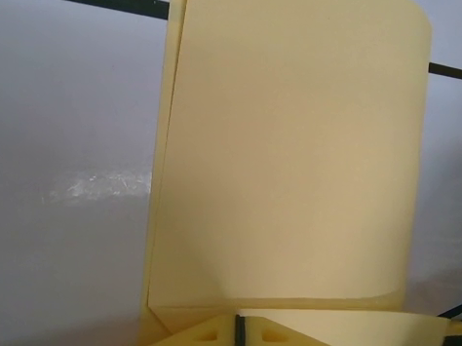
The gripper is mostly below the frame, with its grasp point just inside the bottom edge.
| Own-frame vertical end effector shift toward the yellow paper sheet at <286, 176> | Up |
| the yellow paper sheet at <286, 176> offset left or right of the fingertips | Right by 0.012 metres |
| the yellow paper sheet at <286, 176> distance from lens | 0.105 metres |
